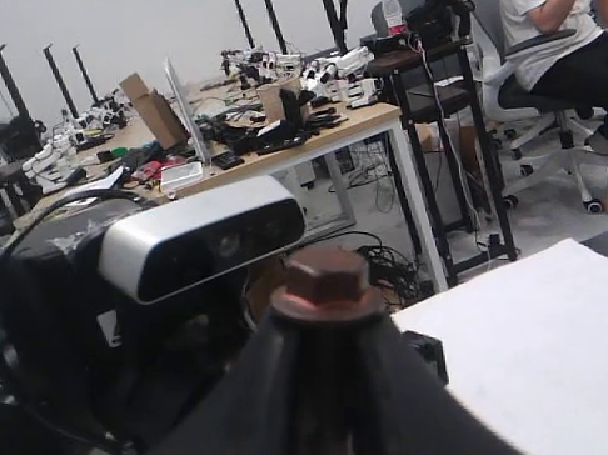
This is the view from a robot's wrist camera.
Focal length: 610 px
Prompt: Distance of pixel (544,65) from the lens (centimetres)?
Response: ~215.6 cm

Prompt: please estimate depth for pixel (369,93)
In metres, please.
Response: ~1.938 m

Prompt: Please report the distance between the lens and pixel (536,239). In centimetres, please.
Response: ~227.3 cm

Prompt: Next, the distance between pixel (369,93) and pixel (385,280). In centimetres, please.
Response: ~62.0 cm

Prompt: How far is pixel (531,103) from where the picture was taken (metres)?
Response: ~2.304 m

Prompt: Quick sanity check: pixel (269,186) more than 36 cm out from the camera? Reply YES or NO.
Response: NO

